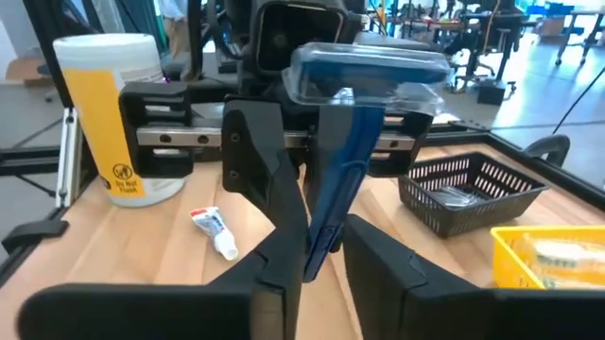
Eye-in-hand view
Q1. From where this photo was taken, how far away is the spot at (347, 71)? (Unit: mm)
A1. 71 millimetres

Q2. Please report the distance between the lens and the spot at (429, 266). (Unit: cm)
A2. 6.8 centimetres

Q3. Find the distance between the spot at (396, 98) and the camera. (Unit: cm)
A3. 7.5 centimetres

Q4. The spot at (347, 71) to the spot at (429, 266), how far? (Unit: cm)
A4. 4.8 centimetres

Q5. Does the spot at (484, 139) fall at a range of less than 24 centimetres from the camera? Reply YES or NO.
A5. NO

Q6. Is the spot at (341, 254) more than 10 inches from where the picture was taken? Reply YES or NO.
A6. YES

